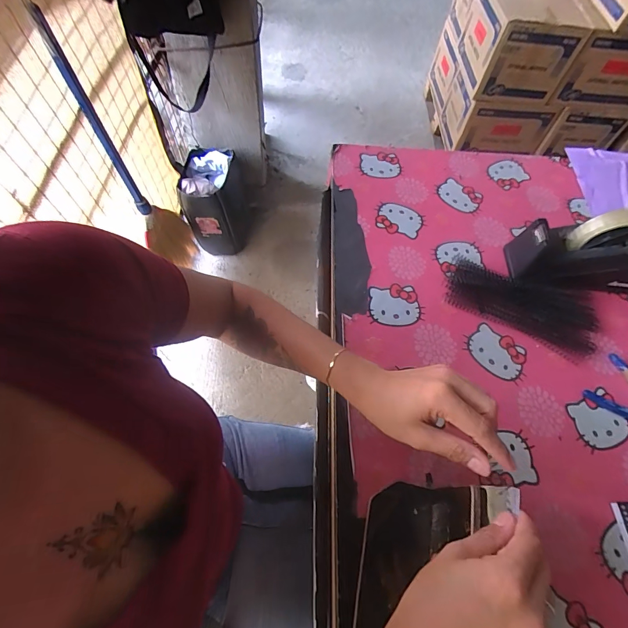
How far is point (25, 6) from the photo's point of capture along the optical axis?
686mm

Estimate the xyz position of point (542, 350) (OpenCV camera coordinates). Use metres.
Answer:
(0.346, 0.056, 0.552)

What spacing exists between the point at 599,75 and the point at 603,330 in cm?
179.6

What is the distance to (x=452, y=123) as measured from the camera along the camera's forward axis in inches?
81.81

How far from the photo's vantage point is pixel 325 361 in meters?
0.391

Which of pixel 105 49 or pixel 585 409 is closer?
pixel 585 409

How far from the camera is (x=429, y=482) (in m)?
0.456

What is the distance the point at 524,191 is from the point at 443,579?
723mm

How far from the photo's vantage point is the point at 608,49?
1584 mm

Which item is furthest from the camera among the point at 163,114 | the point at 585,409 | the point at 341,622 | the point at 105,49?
the point at 163,114

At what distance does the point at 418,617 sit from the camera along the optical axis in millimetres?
259

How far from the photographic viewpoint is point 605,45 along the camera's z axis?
5.137 feet

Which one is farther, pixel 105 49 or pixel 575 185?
pixel 105 49

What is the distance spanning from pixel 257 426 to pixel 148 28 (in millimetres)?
1134

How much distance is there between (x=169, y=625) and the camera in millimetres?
232

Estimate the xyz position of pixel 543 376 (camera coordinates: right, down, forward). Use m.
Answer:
(0.336, 0.091, 0.533)

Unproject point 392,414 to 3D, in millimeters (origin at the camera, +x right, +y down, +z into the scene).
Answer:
(72, 92, 335)

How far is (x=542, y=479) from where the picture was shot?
466 millimetres

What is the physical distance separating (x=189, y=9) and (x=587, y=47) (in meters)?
1.671

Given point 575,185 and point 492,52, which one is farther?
point 492,52

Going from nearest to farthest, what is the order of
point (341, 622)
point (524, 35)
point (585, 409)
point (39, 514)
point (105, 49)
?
point (39, 514), point (341, 622), point (585, 409), point (105, 49), point (524, 35)

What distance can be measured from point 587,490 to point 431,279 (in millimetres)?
350

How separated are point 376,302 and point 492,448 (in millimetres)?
305
